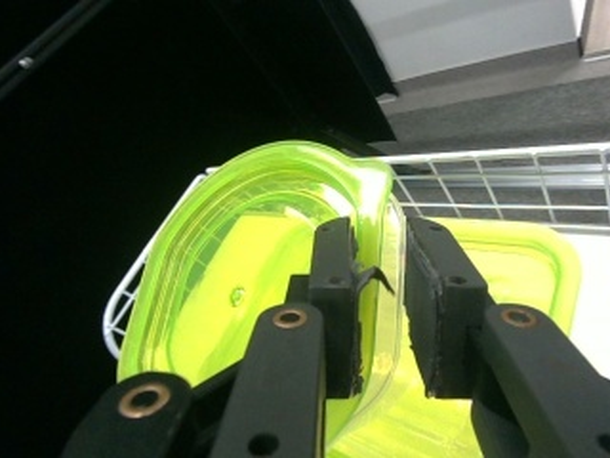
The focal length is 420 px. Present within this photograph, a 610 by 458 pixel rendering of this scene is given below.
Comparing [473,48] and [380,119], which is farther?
[473,48]

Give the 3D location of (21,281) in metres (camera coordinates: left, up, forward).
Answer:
(0.651, -0.122, 1.017)

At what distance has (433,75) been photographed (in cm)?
181.4

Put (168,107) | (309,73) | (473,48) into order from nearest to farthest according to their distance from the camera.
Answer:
(168,107) < (309,73) < (473,48)

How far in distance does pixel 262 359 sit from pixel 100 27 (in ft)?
4.032

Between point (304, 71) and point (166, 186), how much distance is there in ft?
1.988

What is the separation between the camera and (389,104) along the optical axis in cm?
190.0

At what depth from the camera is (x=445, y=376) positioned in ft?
0.257

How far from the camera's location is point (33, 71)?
99.0 centimetres

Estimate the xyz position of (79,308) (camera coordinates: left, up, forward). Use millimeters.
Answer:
(568, -201, 1102)

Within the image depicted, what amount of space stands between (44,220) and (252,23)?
2.733 ft

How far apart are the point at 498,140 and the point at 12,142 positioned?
4.561 feet

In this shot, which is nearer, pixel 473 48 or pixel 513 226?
pixel 513 226

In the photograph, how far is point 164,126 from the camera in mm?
1207

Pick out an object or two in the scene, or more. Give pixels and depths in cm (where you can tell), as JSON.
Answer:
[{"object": "matching green container", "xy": [521, 266], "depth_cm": 15.0}, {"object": "neon-green plastic lid", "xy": [254, 277]}]

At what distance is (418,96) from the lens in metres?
1.812

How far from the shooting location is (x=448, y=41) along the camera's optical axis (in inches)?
64.67

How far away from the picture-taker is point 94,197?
1104 mm
